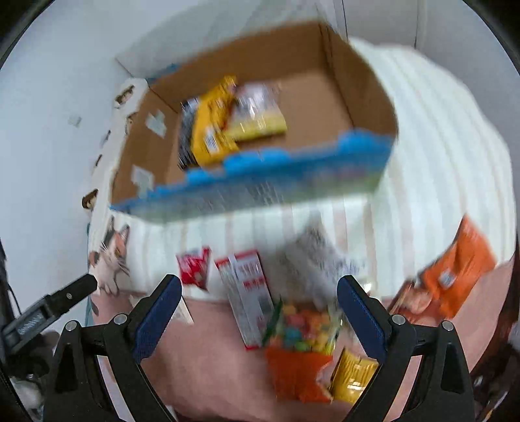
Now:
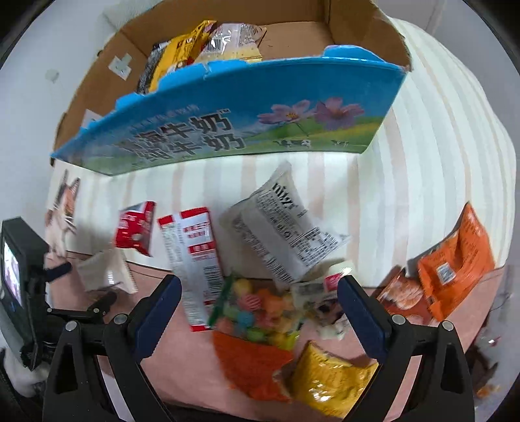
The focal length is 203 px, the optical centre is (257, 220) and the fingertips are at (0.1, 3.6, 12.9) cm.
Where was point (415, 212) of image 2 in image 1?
[418, 236]
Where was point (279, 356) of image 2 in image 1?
[320, 361]
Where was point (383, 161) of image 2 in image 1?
[389, 198]
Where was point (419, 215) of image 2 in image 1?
[421, 237]
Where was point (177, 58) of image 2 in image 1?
[212, 120]
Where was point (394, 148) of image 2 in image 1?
[397, 185]
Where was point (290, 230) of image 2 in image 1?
[323, 262]
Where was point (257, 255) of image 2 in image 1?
[300, 285]
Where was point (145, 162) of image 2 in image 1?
[195, 212]
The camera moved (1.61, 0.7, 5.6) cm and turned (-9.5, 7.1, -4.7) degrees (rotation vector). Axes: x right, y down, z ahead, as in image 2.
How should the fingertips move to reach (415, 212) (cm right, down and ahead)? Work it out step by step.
Same point in image 1: (418, 236)
Lens distortion: too large to triangulate
Estimated depth ~ 13.9 cm
Right of the camera ~ 14.1 cm
Down from the camera ~ -0.7 cm
From the fingertips = (right, down, depth) - fingertips = (14.1, -0.7, 13.9) - (0.1, 3.6, 12.9) = (14.0, -4.3, 1.0) cm
Between the fingers? no
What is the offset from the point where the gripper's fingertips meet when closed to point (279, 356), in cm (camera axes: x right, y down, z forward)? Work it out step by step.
Same point in image 1: (320, 361)
Lens distortion: too large to triangulate
Estimated depth ~ 15.8 cm
Right of the camera ~ 2.0 cm
Down from the camera ~ 12.8 cm
From the fingertips = (right, down, depth) - fingertips = (2.0, 12.8, 15.8) - (0.1, 3.6, 12.9) = (1.9, 9.2, 2.9) cm
Between the fingers? no
